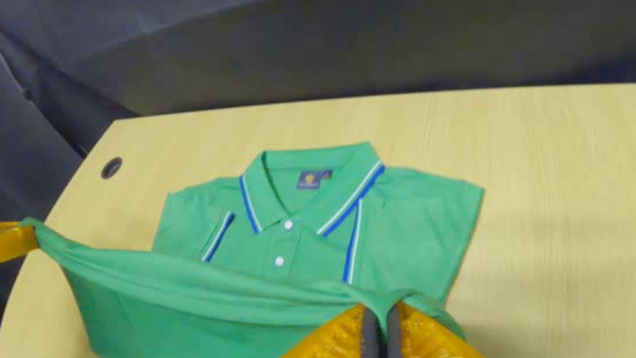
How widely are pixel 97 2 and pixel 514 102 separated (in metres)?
0.649

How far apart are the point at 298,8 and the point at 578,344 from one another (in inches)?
18.94

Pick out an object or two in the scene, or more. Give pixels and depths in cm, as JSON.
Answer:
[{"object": "shirt", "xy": [294, 227], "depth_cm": 38.4}]

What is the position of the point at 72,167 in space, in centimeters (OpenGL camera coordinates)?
(-60.3, 1.3, -76.5)

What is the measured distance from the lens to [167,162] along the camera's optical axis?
0.563 m

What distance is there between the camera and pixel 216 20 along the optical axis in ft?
1.480

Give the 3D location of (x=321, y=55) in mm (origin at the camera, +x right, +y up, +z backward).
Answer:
(1, 181, -459)

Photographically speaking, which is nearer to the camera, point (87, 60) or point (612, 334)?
point (612, 334)

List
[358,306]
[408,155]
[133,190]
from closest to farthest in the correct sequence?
[358,306], [408,155], [133,190]

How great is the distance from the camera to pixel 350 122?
0.474m

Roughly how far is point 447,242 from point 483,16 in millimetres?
275

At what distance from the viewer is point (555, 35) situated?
32.8cm

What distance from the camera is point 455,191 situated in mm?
344

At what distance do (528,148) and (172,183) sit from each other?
47.2 cm

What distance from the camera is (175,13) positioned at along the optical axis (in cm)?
45.7

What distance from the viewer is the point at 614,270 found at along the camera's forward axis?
22.8 cm

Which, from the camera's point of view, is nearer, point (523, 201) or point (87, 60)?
point (523, 201)

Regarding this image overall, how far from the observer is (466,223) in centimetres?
31.6
